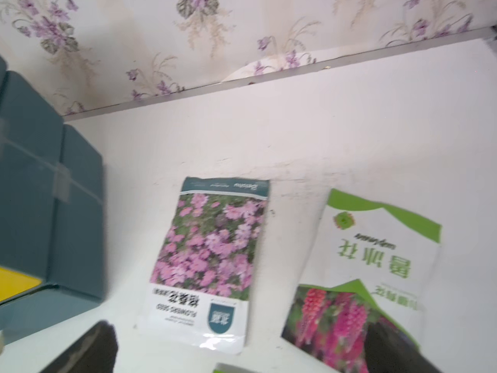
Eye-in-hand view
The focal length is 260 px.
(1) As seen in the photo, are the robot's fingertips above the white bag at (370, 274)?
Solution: no
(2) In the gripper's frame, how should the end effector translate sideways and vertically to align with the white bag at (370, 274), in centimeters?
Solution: right: 12.2 cm / down: 8.1 cm
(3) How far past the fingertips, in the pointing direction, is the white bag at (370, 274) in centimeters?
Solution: 11.5 cm
